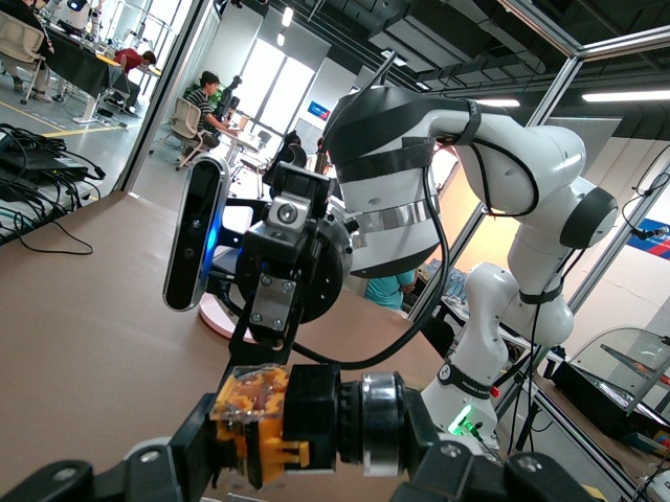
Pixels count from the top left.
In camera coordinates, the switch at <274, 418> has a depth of 130 mm.
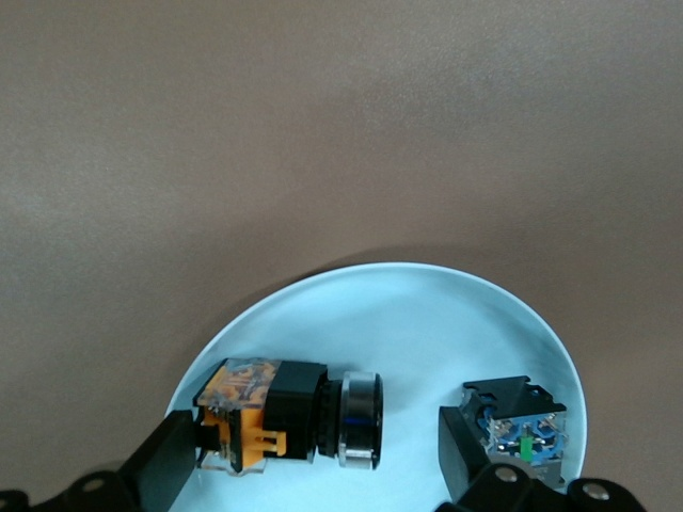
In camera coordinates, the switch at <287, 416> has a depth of 145 mm.
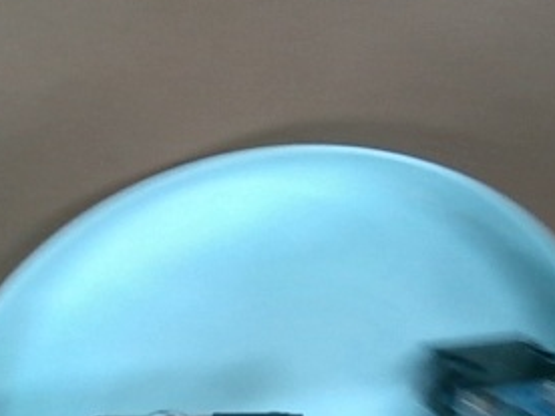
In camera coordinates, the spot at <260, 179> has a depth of 196 mm.
